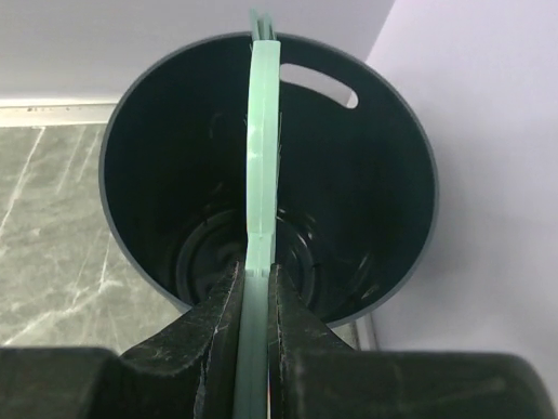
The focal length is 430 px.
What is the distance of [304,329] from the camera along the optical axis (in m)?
0.09

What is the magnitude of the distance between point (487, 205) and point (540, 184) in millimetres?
47

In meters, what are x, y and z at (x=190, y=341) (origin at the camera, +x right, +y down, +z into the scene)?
(-0.017, 0.025, 0.080)

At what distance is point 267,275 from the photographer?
128mm

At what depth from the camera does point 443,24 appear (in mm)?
339

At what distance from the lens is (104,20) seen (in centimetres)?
41.6

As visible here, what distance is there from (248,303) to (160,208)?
220mm

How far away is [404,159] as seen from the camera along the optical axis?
0.28 m

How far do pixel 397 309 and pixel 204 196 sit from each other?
0.735ft

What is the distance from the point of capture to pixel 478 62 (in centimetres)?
30.1

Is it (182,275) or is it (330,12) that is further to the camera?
(330,12)

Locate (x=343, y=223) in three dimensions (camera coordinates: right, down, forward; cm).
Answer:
(5.1, 1.2, 34.2)

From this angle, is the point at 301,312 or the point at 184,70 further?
the point at 184,70

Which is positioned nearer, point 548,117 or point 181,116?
point 548,117

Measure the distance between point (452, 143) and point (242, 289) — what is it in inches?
10.71

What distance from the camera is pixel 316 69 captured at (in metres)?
0.30

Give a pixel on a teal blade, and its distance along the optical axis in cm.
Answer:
(261, 128), 13.8 cm

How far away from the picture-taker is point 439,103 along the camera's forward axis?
1.144ft
